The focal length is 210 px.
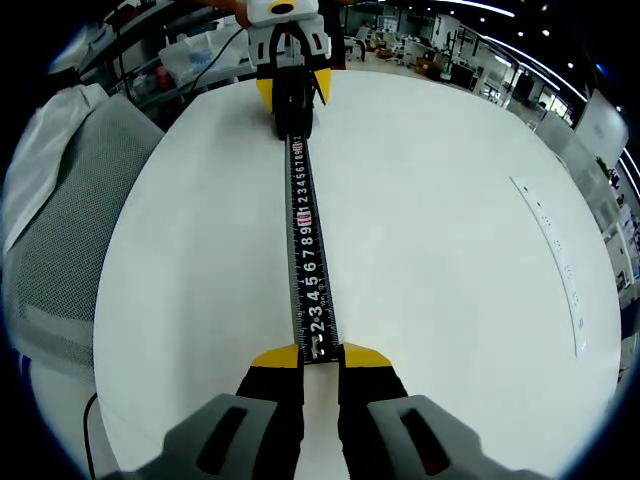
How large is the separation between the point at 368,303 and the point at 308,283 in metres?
0.04

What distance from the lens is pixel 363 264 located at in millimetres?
157

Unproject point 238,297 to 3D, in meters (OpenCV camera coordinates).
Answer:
(-0.062, 0.037, 0.142)

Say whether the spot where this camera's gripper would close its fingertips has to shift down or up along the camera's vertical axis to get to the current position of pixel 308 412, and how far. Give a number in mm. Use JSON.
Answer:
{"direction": "down", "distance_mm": 44}

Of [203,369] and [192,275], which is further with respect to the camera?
[192,275]

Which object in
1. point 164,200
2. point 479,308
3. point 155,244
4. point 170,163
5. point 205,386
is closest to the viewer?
point 205,386

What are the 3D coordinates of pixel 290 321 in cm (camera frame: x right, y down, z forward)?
(-2.3, 5.0, 13.5)

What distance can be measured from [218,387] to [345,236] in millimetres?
151

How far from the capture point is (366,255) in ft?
0.53

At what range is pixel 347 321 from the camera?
13.6 cm

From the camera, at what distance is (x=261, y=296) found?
5.65 inches

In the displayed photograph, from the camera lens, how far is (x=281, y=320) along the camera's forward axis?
0.445ft

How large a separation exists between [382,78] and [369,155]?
389 millimetres

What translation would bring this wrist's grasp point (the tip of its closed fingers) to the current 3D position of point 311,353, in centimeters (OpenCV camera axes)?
(-1.1, 0.0, -1.4)

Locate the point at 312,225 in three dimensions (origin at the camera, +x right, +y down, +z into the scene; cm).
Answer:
(-0.9, -1.6, 15.6)

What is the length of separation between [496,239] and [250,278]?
242 mm

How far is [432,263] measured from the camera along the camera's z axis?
15.7cm

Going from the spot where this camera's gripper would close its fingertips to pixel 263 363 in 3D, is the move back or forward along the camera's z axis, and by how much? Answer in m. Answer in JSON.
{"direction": "back", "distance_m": 0.044}

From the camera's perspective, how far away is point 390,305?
0.465 ft

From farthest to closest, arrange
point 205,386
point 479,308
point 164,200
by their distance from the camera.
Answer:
point 164,200 → point 479,308 → point 205,386

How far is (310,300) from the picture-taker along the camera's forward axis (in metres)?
0.13

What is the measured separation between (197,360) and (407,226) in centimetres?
20.1

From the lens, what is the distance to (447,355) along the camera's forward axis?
0.12 m

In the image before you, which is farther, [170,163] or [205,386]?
[170,163]

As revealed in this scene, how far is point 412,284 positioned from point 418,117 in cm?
30.0

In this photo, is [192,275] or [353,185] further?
[353,185]

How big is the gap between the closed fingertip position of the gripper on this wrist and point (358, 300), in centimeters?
3.6
